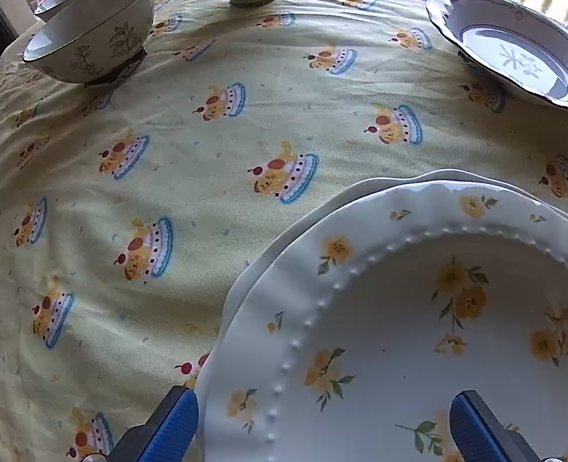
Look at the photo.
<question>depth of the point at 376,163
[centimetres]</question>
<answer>19.5 centimetres.</answer>
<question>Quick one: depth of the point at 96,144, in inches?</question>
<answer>9.2 inches.</answer>
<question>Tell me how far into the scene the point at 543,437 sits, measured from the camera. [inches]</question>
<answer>4.1 inches.</answer>
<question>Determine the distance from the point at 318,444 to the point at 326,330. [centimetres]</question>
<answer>4.4 centimetres.</answer>
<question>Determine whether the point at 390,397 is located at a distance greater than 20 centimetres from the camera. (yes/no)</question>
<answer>No.</answer>
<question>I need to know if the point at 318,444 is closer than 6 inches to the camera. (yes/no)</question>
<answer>Yes.</answer>
